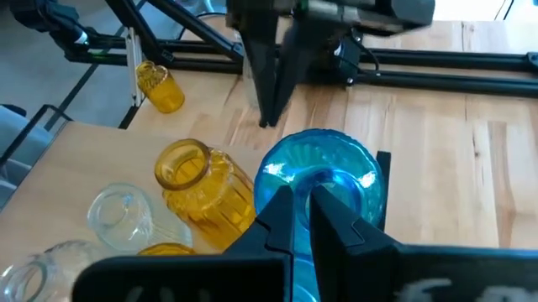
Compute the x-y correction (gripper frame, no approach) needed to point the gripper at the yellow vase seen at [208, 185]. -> left 2.1 inches / down 1.1 inches
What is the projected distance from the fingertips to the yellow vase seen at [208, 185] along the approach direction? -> approx. 2.3 inches
